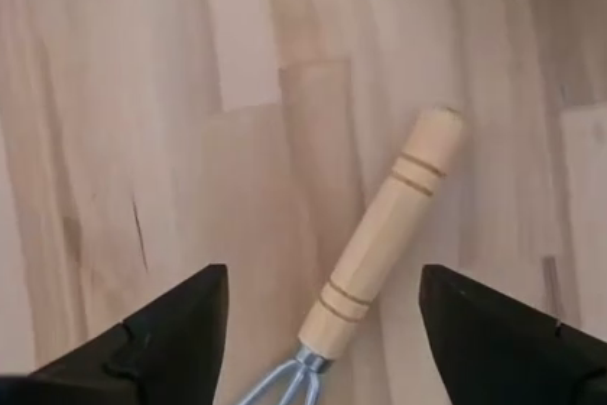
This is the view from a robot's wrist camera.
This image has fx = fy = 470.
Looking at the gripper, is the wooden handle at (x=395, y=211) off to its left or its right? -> Right
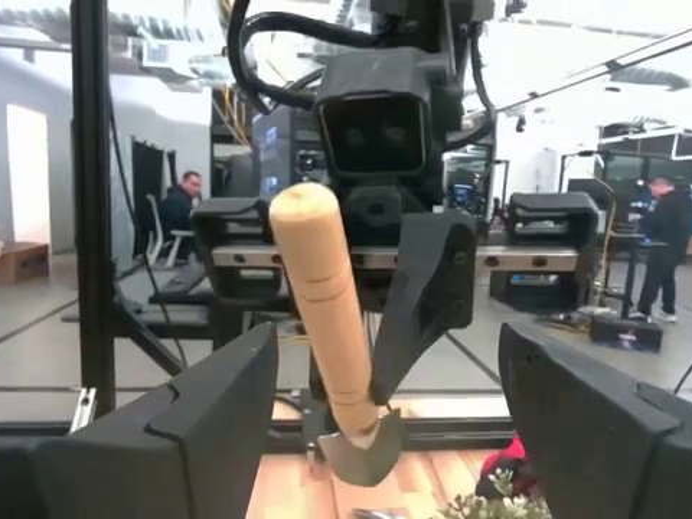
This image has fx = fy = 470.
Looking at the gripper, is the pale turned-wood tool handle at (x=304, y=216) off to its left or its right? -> Left
